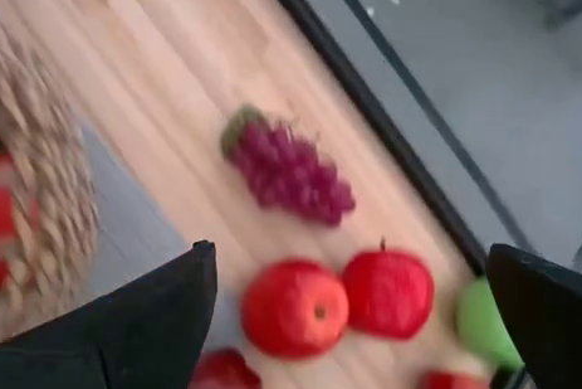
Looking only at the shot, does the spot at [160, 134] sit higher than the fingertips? Yes.
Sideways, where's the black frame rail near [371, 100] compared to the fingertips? I'd say 4.3cm to the right.
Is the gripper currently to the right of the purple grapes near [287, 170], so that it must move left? Yes
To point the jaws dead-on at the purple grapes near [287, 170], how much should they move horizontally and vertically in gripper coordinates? You'd move 3.9cm to the left and 4.7cm down.
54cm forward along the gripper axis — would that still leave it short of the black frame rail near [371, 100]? No
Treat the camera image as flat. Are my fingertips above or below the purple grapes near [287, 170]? In the camera image, the fingertips are below the purple grapes near [287, 170].
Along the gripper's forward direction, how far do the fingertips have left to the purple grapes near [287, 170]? 21.8cm.
